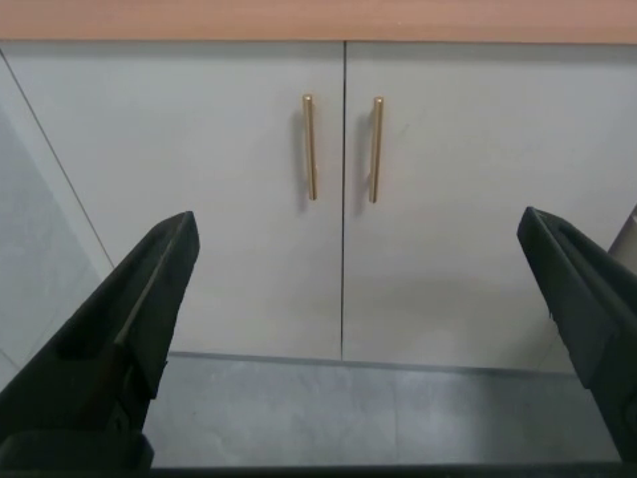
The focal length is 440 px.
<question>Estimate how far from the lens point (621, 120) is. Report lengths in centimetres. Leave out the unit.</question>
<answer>49.4</answer>
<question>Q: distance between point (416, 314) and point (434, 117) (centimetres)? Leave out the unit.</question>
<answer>39.9</answer>
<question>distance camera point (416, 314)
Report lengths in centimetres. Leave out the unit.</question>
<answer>79.0</answer>
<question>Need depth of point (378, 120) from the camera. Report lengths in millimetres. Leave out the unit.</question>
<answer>493</answer>
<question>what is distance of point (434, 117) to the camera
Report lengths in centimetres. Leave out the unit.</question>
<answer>51.1</answer>
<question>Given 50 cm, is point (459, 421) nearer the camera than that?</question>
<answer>No.</answer>
